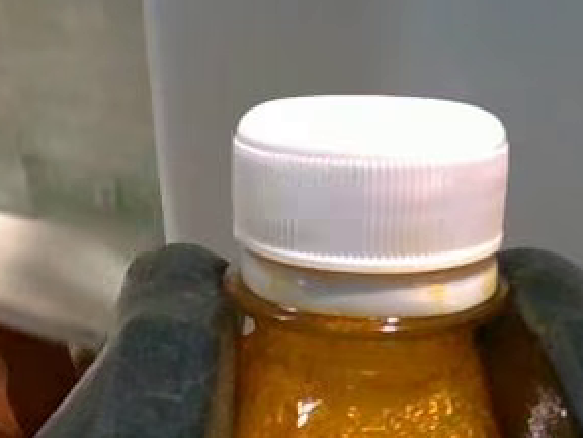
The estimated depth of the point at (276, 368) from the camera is 8 centimeters.
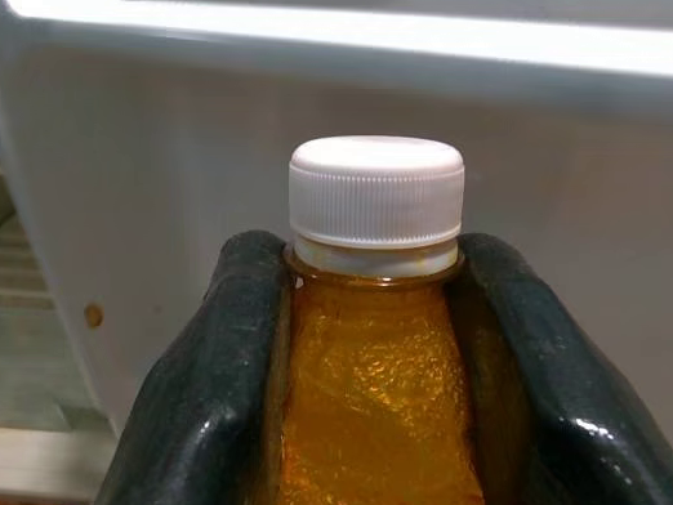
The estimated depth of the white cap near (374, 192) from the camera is 7 centimeters.
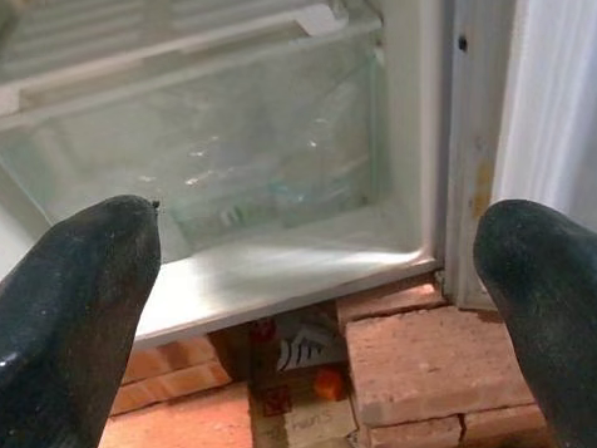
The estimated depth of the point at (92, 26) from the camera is 46 centimeters.
